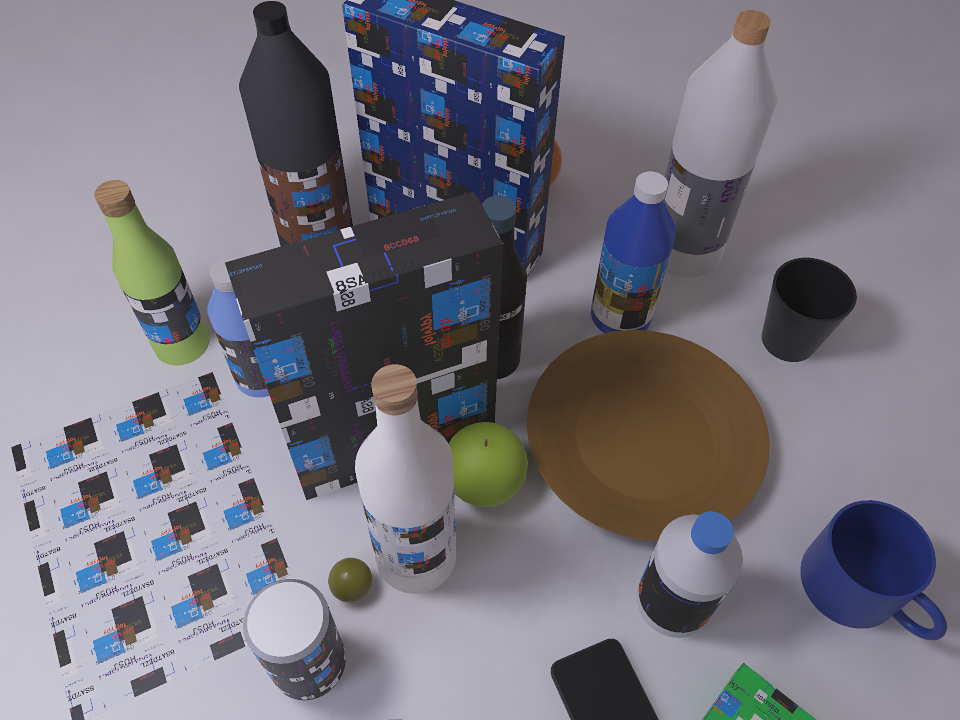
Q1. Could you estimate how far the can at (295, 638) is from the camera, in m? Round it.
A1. 0.67

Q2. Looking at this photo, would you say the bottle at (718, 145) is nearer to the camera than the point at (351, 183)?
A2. Yes

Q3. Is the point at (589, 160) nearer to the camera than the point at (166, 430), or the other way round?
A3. point at (166, 430)

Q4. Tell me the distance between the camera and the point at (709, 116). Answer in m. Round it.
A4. 0.85

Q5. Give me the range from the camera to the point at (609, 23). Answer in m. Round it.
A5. 1.30

